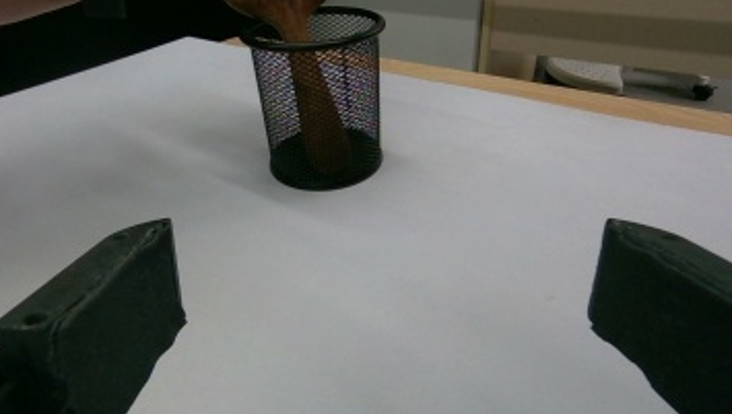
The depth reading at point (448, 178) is 30.7 centimetres.
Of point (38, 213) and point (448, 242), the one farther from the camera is point (38, 213).
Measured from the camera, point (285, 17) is 28.3 centimetres away.
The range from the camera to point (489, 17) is 142.3 centimetres.
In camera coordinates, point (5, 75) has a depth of 82.2 centimetres.
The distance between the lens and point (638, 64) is 126.7 centimetres.
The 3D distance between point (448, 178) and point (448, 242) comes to 6.7 centimetres.
